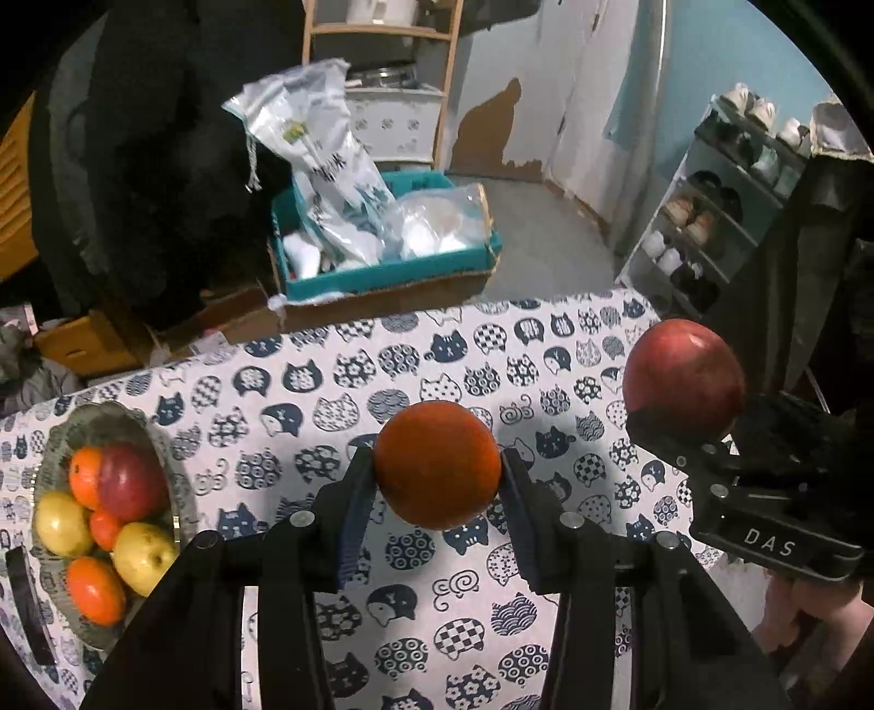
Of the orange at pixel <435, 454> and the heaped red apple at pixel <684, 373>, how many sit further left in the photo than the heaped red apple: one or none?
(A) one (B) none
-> A
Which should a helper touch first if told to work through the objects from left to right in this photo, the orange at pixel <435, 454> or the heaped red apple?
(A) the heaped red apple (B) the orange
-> B
